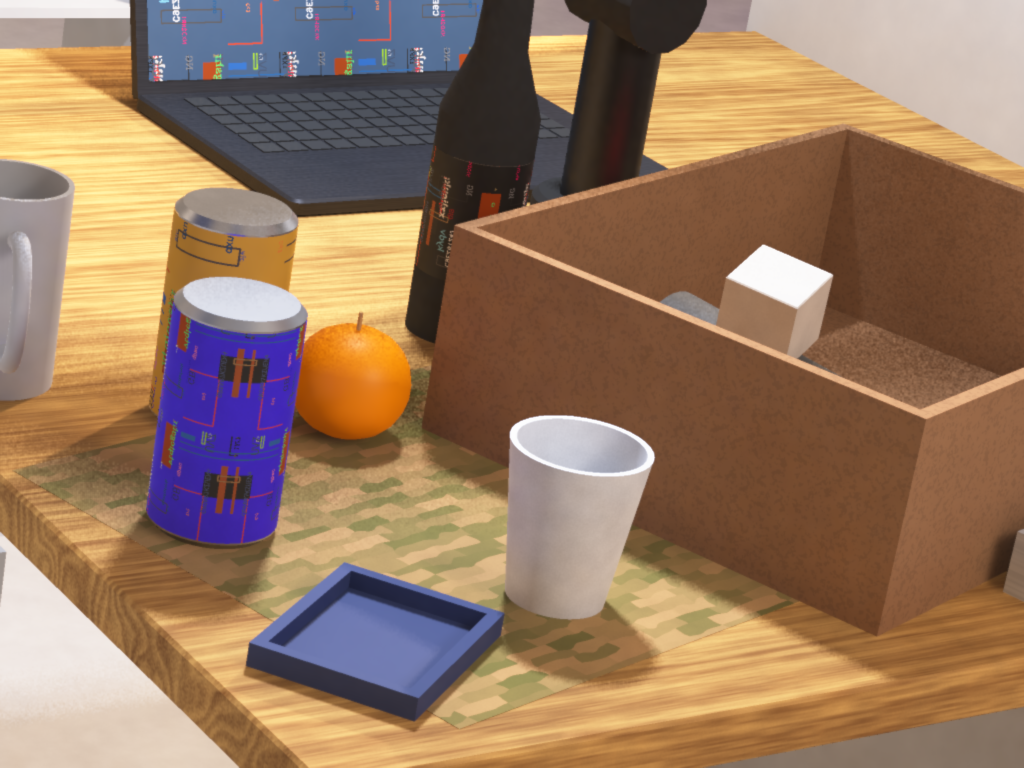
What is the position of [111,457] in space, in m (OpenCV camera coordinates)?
(-0.208, 0.038, 1.664)

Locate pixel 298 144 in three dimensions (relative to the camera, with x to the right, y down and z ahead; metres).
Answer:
(-0.144, -0.162, 2.163)

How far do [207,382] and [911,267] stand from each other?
620mm

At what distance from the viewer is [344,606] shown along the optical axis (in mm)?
1539

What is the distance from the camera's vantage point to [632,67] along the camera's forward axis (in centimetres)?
203.4

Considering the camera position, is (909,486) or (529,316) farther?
(529,316)

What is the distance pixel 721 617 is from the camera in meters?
1.603

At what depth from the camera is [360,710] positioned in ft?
4.756

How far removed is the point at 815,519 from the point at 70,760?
136.4cm

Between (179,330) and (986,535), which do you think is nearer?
(179,330)

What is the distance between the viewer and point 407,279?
1989 millimetres

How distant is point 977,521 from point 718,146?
29.51 inches

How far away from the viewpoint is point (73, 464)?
164.8 cm

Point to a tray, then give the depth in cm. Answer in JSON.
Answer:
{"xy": [376, 641], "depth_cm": 150.9}

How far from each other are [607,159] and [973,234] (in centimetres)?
24.2

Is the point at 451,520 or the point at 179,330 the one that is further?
the point at 451,520

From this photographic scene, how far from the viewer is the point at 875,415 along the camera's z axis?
1586 millimetres

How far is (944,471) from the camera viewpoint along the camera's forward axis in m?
1.607

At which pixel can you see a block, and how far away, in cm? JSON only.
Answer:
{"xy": [775, 301], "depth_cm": 173.1}
